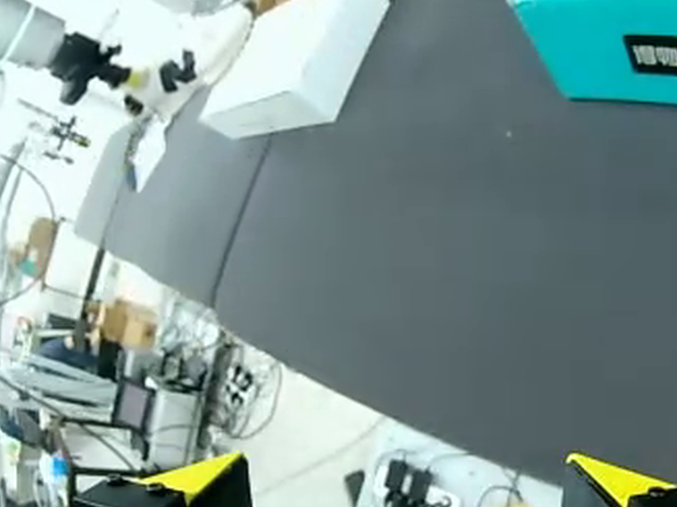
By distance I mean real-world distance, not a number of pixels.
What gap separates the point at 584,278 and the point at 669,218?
0.340 feet

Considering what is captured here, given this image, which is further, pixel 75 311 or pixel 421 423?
pixel 75 311

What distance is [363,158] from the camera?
641mm

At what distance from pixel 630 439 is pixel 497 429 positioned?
5.14 inches

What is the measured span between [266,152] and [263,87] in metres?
0.15

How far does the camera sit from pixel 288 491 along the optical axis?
1.56 metres

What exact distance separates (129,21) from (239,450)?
4500 millimetres

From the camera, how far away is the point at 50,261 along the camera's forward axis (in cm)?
380.6

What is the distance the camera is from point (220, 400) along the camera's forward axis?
6.528 feet

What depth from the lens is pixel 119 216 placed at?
162.3 centimetres

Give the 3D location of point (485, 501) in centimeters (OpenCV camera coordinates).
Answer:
(35.6, 62.3, 93.0)

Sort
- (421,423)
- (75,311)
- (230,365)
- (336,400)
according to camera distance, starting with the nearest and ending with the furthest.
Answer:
(421,423) → (336,400) → (230,365) → (75,311)

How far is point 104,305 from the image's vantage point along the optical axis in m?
3.85

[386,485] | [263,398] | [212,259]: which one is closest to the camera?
[212,259]

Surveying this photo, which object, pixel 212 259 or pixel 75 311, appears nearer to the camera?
pixel 212 259

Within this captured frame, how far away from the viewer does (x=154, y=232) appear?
1211 millimetres

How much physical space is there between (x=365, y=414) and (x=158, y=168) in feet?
3.61

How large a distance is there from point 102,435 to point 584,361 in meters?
2.54

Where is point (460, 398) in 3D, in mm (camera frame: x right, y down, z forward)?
(122, 146, 415)

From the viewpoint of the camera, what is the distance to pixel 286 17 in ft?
2.70

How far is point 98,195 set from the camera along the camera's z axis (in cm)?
218.4

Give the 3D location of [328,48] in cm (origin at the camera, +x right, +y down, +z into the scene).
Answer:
(-2.8, -34.7, 68.8)

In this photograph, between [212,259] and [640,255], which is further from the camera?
[212,259]
